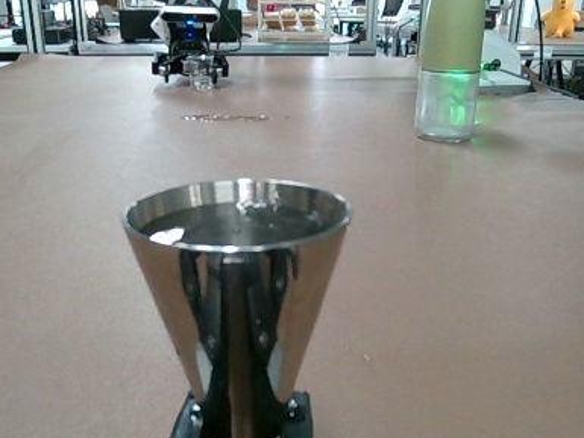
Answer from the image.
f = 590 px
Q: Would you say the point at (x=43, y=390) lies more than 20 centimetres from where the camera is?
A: yes
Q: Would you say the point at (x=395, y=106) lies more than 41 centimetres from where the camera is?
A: yes
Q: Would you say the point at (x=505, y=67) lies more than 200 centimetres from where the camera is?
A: no
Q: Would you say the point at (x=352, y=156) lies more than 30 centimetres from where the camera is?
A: yes
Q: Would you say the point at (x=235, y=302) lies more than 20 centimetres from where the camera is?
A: no
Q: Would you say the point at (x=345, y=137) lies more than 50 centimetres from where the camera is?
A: yes
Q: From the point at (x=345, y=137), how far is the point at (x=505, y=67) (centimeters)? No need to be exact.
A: around 60 centimetres
